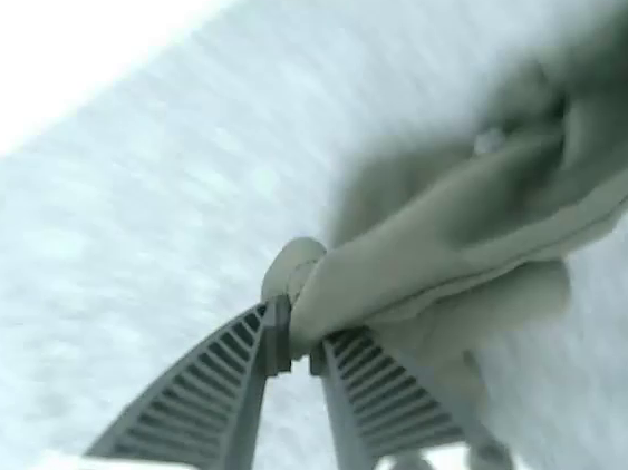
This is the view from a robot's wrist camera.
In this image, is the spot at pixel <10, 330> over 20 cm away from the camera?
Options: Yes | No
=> Yes
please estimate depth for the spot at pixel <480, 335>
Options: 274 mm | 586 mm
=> 274 mm
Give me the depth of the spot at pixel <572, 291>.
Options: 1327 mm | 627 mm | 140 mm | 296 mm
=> 296 mm
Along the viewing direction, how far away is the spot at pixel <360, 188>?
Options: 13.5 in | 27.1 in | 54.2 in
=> 13.5 in
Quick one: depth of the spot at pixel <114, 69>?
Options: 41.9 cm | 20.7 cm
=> 41.9 cm
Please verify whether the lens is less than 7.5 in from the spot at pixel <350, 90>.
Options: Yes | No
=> No
